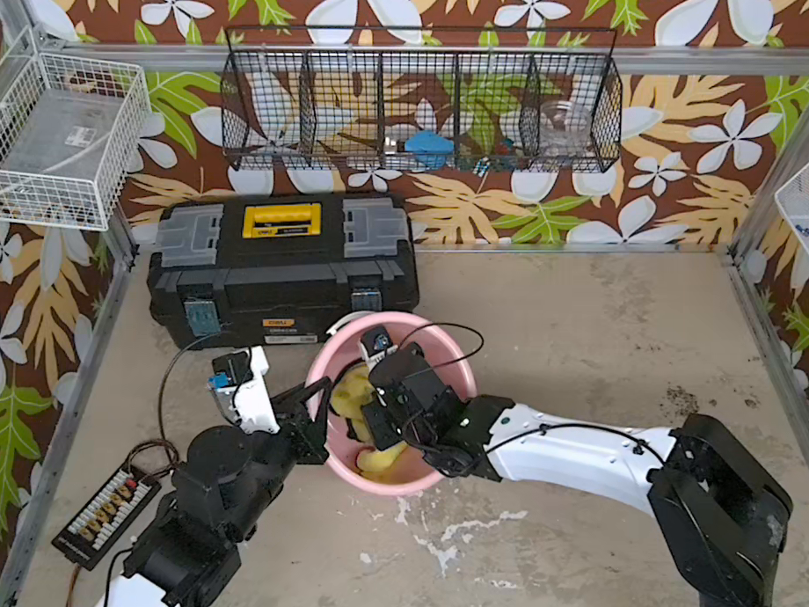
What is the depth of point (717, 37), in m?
0.946
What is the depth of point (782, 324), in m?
1.152
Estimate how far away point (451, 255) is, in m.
1.245
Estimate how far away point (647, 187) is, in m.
1.166
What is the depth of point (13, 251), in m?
0.919
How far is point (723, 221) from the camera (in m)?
1.231
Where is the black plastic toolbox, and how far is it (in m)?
(266, 266), 0.966 m
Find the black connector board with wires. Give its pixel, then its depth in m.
(88, 537), 0.870 m
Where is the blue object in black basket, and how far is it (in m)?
(432, 148), 0.963 m
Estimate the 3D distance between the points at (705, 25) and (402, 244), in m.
0.540
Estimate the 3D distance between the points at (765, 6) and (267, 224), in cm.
79.5
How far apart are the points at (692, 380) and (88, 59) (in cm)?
104.9
